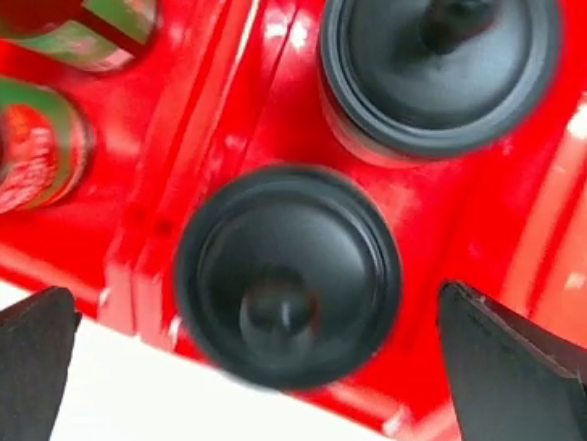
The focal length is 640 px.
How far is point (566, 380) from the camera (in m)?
0.086
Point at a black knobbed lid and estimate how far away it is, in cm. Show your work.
Pixel: (250, 267)
Endpoints: (189, 329), (388, 229)
Size in the image = √((388 - 189)² + (329 - 229)²) = 223 px
Real size ≈ 5.9 cm
Distance = focal length × real size / size in the image = 640 × 5.9 / 223 = 16.9 cm
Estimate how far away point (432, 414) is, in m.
0.226
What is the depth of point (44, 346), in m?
0.129
